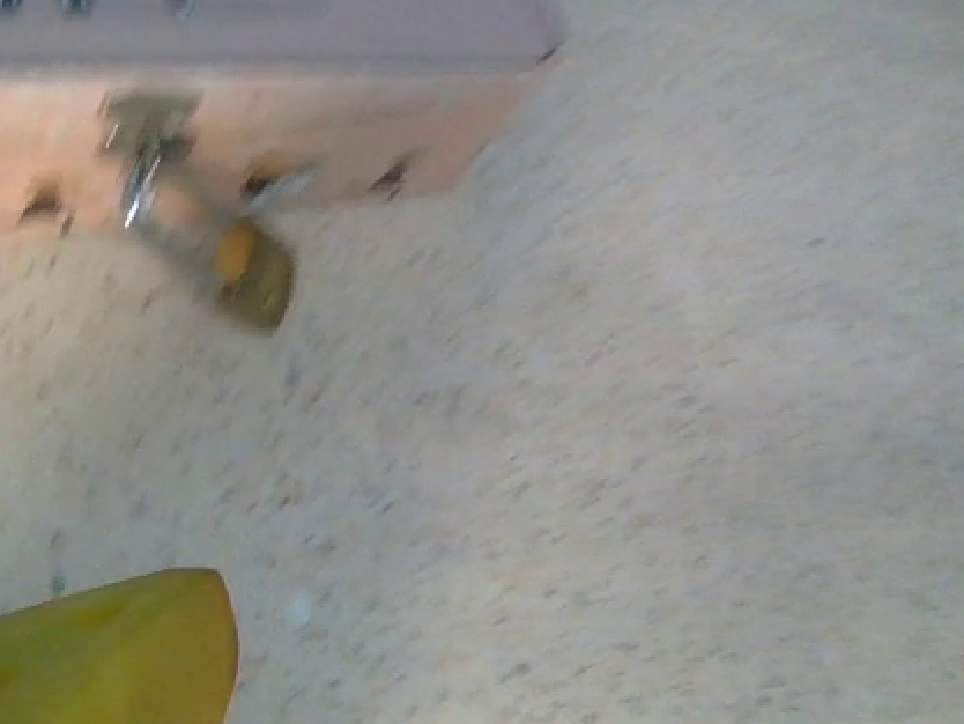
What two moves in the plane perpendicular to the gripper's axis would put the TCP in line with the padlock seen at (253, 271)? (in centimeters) Left: 11 cm, down: 5 cm.
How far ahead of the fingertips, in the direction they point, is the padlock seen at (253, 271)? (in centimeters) Approx. 18 cm.
